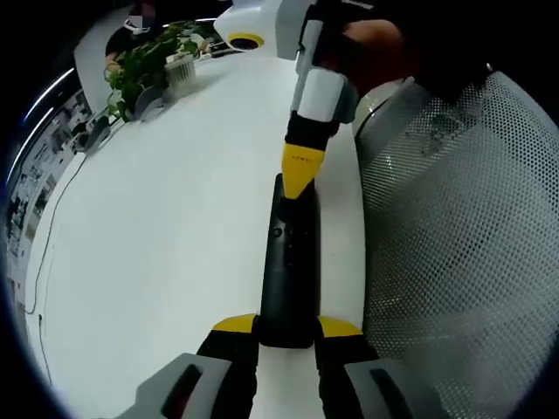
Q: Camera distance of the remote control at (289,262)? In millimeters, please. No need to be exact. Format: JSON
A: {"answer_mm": 127}
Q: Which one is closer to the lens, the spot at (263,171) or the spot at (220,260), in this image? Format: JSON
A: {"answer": "spot at (220,260)"}
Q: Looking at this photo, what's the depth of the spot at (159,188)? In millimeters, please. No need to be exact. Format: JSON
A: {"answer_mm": 186}
